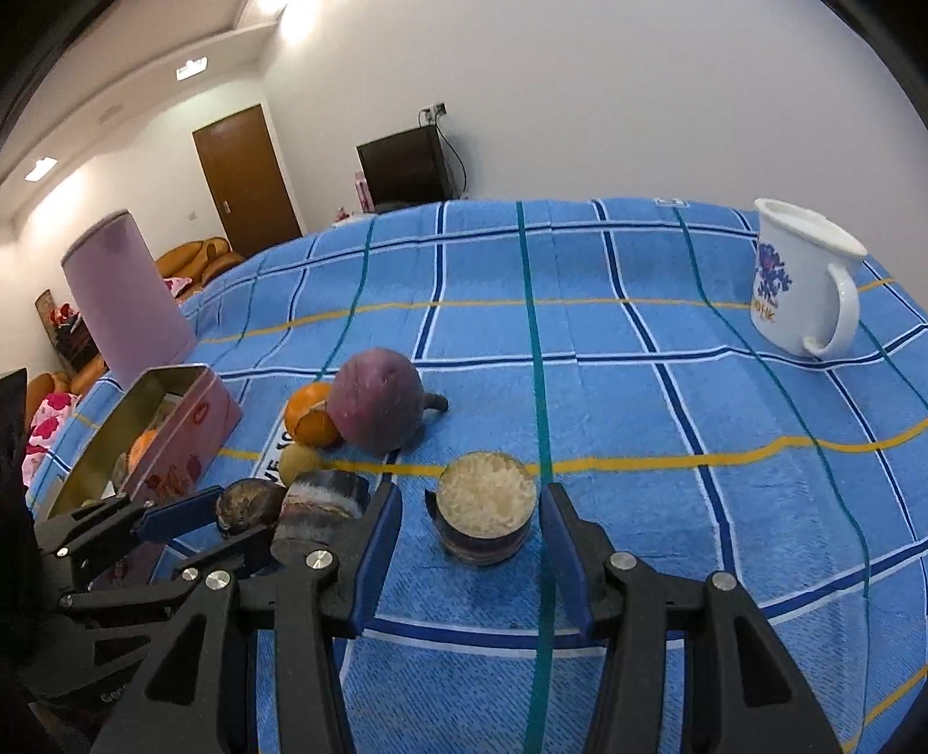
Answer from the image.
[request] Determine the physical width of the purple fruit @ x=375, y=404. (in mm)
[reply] 48 millimetres
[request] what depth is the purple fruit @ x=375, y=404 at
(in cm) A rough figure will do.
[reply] Somewhere near 16 centimetres.
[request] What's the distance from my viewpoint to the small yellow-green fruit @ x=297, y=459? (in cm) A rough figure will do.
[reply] Roughly 16 centimetres from the viewpoint.
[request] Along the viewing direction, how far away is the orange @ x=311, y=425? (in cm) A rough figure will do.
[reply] Maybe 17 centimetres.
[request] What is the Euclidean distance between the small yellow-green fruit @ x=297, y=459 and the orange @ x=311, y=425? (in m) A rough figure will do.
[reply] It's about 0.02 metres.
